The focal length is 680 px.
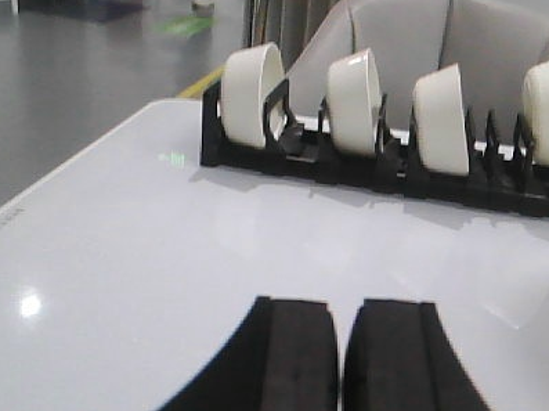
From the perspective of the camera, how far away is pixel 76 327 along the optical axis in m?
0.455

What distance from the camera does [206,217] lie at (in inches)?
24.27

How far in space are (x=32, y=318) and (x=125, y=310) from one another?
0.186 feet

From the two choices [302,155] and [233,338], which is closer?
[233,338]

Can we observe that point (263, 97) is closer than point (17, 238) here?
No

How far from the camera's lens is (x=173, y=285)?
1.670 ft

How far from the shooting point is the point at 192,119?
2.820ft

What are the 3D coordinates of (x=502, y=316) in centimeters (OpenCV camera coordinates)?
(17.2, 8.4, 50.0)

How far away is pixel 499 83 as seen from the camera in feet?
3.170

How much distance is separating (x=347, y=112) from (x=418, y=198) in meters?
0.114

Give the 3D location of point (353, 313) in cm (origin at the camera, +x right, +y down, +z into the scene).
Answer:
(5.7, 7.9, 49.1)

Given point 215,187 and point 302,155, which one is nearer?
point 215,187

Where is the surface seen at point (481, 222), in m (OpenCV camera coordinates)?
(0.204, 0.016, 0.652)

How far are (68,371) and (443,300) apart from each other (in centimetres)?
27.0

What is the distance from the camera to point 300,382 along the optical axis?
9.1 centimetres

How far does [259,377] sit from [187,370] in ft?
1.121

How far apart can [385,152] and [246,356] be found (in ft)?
2.019

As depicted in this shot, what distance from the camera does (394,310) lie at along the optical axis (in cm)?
10.9

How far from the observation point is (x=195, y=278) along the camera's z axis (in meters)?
0.519

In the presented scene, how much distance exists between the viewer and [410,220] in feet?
2.112

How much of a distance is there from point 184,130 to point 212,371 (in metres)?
0.743

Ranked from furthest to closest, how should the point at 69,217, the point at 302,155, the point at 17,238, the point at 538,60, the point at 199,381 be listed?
the point at 538,60 → the point at 302,155 → the point at 69,217 → the point at 17,238 → the point at 199,381

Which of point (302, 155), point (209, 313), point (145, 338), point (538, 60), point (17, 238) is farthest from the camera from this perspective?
point (538, 60)
